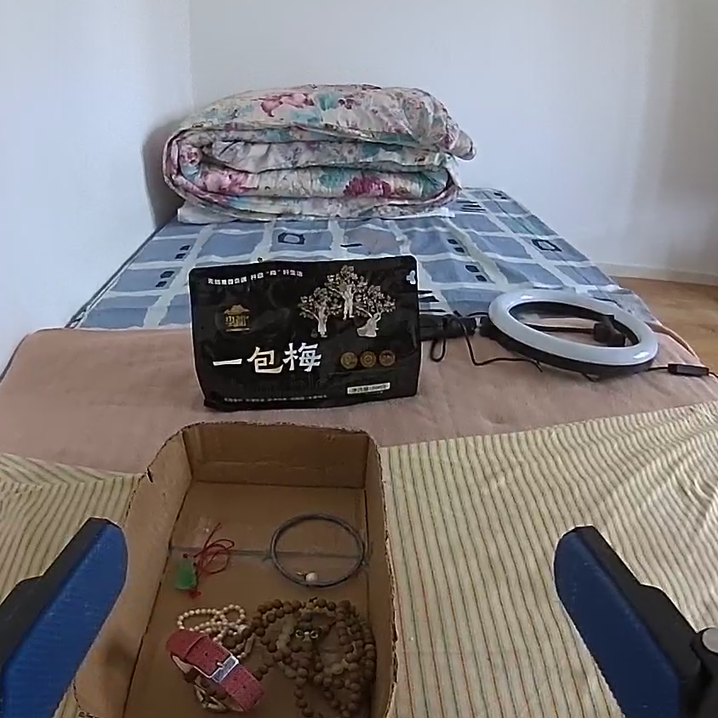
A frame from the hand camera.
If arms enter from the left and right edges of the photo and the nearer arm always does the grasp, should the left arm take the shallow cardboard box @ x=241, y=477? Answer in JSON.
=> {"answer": "yes"}
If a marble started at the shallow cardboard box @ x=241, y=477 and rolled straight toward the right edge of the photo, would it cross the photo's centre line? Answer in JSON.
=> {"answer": "yes"}
